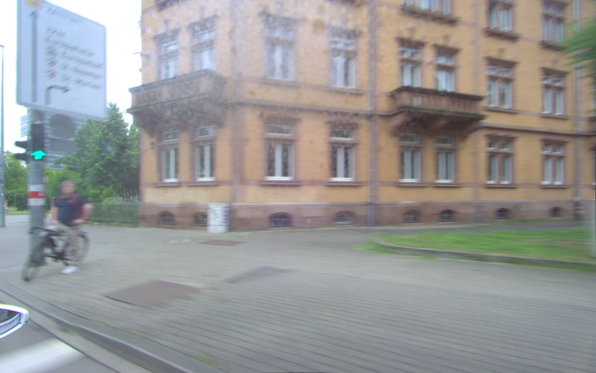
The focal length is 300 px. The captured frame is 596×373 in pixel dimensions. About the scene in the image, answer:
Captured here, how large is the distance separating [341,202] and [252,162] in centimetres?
394

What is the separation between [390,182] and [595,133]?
13.5 meters

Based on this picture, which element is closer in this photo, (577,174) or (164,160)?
(164,160)

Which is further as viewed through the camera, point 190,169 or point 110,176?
point 110,176

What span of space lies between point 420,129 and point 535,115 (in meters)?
7.75

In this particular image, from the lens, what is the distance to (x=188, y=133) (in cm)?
1231

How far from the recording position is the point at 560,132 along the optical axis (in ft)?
54.4

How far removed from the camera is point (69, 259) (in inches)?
252

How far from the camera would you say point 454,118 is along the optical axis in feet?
44.0

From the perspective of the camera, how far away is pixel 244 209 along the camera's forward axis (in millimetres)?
11176

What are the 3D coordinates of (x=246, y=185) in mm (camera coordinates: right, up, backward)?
(-1925, 244, -11266)

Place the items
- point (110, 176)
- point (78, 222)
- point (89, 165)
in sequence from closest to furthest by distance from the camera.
1. point (78, 222)
2. point (110, 176)
3. point (89, 165)

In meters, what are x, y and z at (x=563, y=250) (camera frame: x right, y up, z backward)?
(5.61, -1.20, -6.45)

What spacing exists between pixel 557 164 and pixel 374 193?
41.0 ft

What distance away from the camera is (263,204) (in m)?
11.4

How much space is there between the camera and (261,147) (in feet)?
37.6

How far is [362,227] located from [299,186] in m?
3.18

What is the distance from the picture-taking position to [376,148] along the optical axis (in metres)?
12.9

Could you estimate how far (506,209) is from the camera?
1546 cm

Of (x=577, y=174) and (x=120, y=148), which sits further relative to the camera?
(x=120, y=148)

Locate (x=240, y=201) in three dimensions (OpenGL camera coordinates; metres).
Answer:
(-2.13, -0.32, -11.21)

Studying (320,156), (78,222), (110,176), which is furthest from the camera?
(110,176)

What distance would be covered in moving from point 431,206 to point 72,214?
42.6ft
